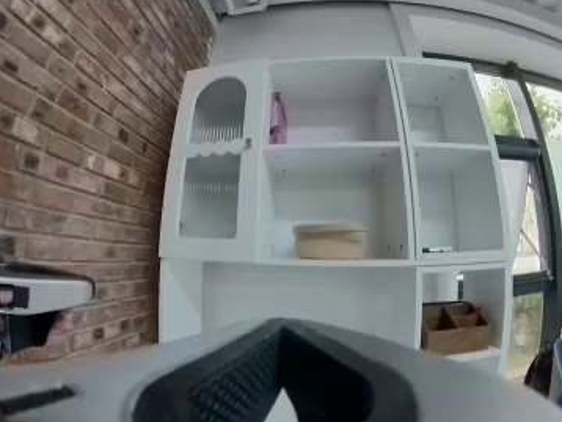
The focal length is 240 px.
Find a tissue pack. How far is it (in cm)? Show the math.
Pixel: (333, 240)
Opposite edges: (294, 241), (366, 241)
Span in the image = 366 − 294 = 72 px
True span ≈ 20.1 cm
Distance = focal length × true span / span in the image = 240 × 20.1 / 72 = 67.0 cm
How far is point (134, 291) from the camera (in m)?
0.652
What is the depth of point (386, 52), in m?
1.048
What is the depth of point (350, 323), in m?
0.839
